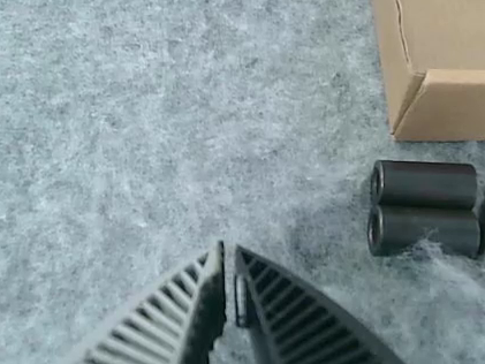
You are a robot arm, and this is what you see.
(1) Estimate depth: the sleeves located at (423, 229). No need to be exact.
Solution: 17 cm
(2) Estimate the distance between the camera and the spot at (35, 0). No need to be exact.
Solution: 22 cm
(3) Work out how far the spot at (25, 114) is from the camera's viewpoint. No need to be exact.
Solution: 20 cm
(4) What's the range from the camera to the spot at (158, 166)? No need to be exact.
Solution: 19 cm
